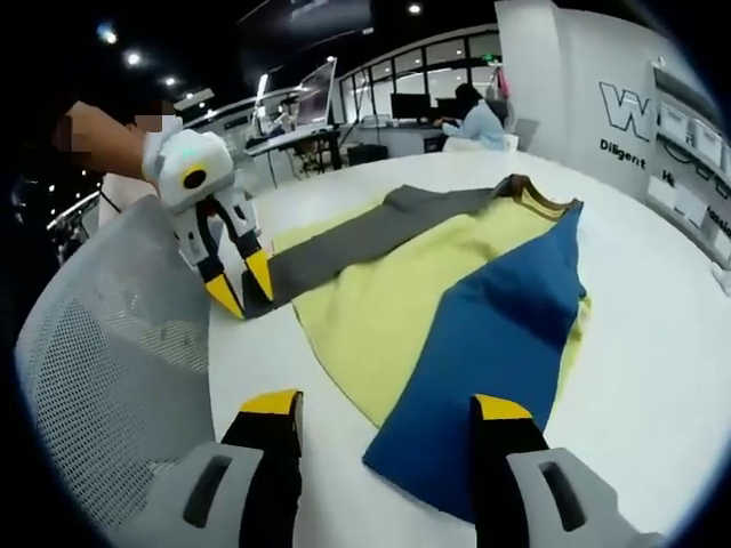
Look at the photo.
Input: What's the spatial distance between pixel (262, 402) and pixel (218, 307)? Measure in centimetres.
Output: About 19 cm.
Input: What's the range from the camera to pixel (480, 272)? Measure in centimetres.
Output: About 19 cm.
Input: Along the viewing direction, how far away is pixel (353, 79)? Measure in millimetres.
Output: About 4655 mm.
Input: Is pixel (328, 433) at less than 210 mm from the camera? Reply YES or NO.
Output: YES.
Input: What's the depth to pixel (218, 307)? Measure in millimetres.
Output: About 221 mm.
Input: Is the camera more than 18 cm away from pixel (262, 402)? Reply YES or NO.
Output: NO.
